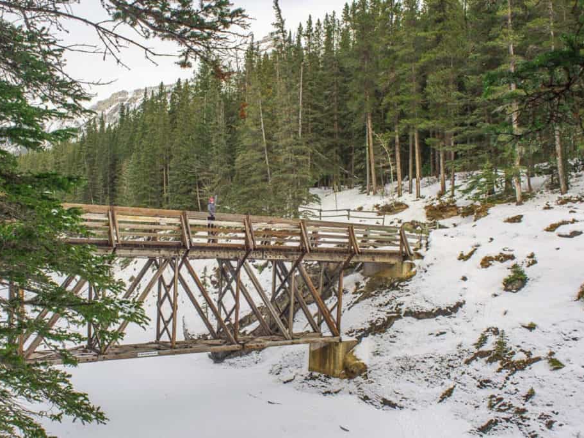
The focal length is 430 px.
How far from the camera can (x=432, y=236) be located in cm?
2080

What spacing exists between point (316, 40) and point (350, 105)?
2200 centimetres

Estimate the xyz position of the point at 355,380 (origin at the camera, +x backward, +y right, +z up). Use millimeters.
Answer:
(-14749, 2167, -5546)

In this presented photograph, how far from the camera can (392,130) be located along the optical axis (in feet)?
133

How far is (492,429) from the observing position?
1087cm

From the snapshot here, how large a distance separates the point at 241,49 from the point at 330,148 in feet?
130

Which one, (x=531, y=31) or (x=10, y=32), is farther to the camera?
(x=531, y=31)

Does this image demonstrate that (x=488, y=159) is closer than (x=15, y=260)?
No

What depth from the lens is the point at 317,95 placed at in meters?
44.1

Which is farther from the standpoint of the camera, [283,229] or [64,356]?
[283,229]

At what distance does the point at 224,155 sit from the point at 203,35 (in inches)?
1319

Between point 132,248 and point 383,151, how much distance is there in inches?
1289

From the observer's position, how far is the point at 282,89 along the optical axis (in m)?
30.4

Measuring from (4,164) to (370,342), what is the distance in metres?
13.6

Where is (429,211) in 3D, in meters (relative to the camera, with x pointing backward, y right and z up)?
(-28.15, 9.02, 0.48)

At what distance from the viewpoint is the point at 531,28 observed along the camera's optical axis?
25739 mm

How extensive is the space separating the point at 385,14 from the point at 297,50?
9967 millimetres

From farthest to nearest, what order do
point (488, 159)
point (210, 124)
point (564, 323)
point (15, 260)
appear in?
point (210, 124), point (488, 159), point (564, 323), point (15, 260)

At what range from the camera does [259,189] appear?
3017cm

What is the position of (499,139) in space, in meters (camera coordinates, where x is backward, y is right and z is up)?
(-6.16, 2.96, 1.14)

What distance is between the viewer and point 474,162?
95.4 feet

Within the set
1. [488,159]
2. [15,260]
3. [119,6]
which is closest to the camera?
[15,260]

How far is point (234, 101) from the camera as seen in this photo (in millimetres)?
46616
